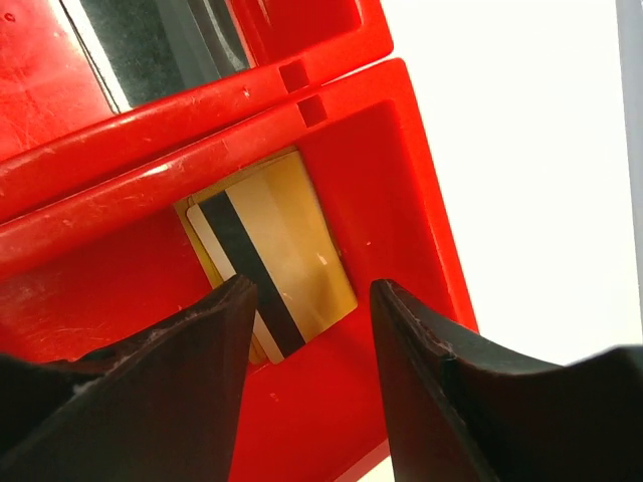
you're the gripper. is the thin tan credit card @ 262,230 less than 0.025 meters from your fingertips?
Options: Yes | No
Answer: No
